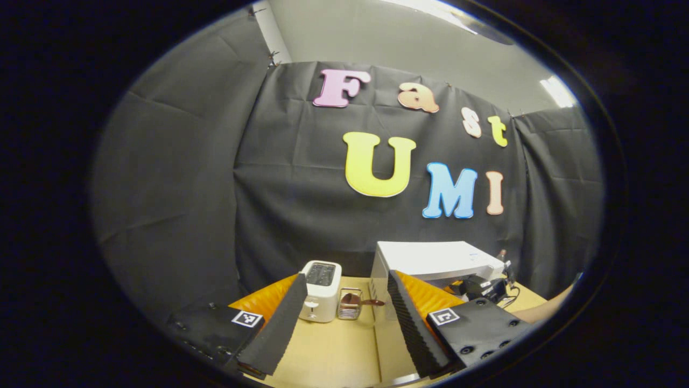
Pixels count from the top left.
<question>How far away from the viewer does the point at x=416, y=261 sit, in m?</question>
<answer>Roughly 0.458 m from the viewpoint.</answer>
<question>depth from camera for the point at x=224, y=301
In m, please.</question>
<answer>Estimated at 0.494 m.</answer>
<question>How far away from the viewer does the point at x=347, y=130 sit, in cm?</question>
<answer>I'd say 78.0 cm.</answer>
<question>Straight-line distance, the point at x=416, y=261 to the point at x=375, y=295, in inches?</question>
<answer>Looks like 8.8 in.</answer>
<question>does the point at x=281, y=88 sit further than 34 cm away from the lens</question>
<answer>Yes.</answer>
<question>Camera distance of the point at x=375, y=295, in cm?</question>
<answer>Around 52.9 cm.</answer>
